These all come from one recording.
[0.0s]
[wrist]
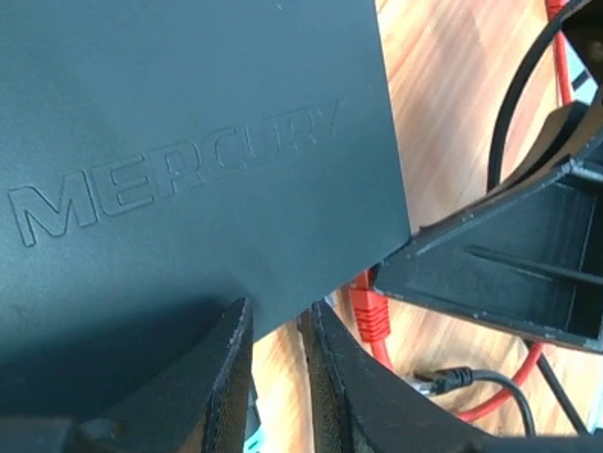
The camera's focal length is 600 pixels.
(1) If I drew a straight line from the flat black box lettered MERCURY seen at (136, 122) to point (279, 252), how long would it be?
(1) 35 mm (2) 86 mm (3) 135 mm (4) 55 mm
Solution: 4
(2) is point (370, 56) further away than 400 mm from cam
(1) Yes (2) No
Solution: 2
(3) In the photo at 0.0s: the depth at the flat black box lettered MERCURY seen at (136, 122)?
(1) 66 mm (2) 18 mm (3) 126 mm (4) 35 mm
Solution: 3
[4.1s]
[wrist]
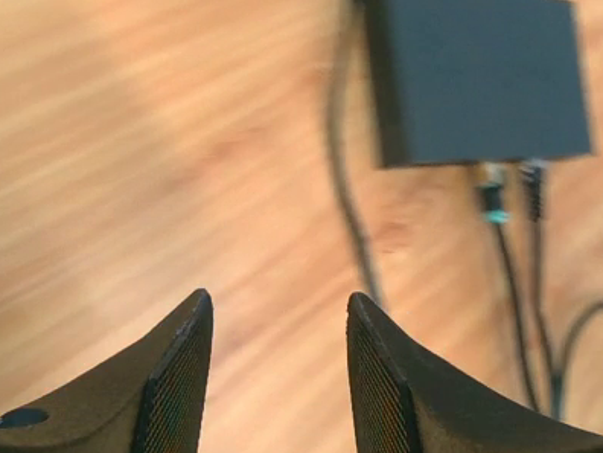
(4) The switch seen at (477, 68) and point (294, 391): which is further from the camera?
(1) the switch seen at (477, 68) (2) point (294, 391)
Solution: 1
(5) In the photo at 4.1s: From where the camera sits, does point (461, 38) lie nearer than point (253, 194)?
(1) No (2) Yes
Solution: 1
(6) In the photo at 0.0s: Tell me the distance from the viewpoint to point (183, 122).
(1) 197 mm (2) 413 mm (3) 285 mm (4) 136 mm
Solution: 4
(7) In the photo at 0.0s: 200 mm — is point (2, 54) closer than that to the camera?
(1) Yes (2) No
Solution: 1
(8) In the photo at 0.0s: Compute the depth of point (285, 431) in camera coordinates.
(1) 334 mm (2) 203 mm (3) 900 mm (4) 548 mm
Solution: 2
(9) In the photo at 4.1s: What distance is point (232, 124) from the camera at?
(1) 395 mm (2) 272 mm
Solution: 2
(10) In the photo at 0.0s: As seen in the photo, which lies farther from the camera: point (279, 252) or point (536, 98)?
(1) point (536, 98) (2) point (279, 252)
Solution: 1
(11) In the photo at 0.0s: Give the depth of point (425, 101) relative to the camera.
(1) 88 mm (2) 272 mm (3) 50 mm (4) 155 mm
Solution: 2
